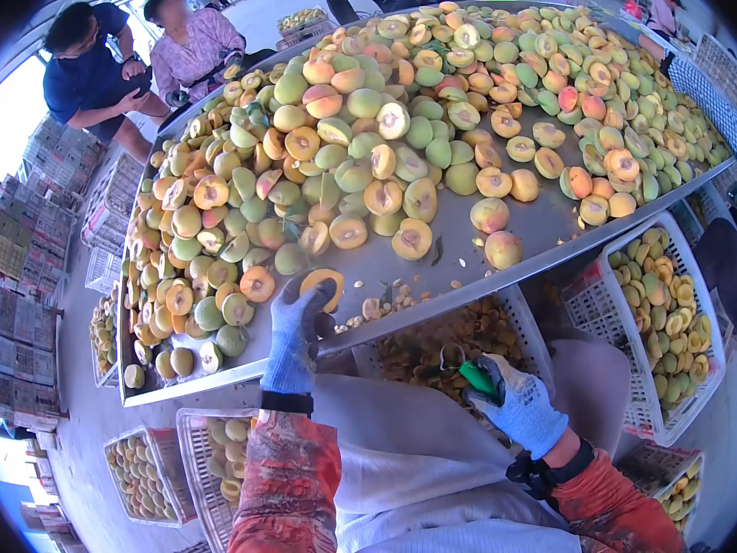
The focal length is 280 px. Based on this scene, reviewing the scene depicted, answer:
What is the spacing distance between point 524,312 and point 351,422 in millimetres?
378

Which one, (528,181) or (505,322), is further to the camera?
(505,322)

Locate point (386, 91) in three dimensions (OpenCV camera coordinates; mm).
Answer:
(33, -360, 463)

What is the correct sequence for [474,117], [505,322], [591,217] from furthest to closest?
[505,322], [474,117], [591,217]

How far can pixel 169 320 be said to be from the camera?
0.515 m

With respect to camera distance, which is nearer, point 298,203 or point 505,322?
point 298,203

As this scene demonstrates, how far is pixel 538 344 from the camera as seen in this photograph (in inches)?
18.29

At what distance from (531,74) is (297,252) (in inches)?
25.28

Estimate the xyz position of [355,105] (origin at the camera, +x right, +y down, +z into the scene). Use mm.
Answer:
(-23, -292, 419)

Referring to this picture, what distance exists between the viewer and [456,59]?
1.564 feet

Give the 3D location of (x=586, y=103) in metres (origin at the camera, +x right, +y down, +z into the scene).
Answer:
(0.459, -0.375, 0.381)

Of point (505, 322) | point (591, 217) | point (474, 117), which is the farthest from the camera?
point (505, 322)

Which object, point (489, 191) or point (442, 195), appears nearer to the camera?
point (489, 191)

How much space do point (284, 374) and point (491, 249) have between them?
1.085ft

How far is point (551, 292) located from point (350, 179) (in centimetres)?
69.8

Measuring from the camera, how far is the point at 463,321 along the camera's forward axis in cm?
59.6

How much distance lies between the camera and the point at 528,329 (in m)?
0.490

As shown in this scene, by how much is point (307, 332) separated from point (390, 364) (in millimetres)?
402

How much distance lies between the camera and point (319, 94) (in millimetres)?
408

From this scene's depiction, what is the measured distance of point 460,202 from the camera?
459 millimetres

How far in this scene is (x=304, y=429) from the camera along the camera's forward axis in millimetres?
279

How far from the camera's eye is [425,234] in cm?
41.9

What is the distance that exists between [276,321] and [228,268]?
261mm
